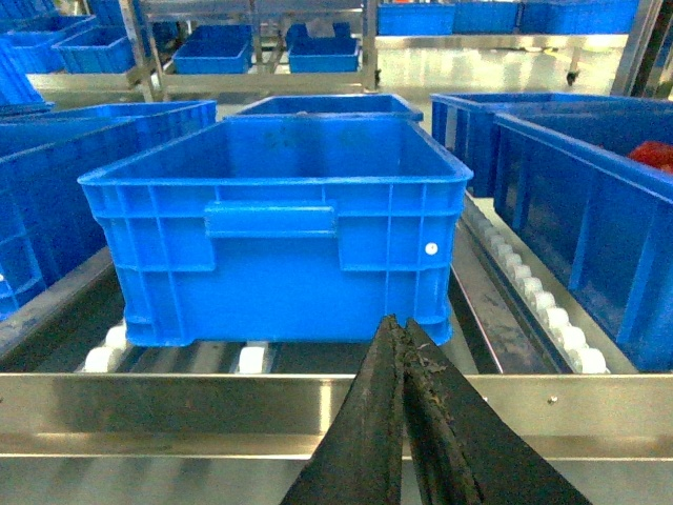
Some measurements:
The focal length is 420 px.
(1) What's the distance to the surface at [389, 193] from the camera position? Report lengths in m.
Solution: Approximately 0.317 m.
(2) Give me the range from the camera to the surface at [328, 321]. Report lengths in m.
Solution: Approximately 0.370 m.
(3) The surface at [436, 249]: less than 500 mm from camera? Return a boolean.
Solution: True
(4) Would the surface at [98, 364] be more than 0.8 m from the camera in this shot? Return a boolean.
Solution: False
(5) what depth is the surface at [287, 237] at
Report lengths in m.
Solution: Approximately 0.337 m.
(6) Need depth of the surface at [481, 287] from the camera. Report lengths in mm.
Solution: Approximately 457 mm.
